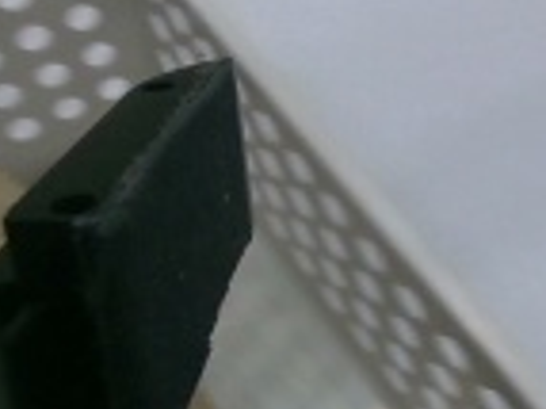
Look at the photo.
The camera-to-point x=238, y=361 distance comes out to 256 mm.
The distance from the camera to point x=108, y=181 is 85 mm.
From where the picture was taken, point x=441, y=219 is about 274 mm away.
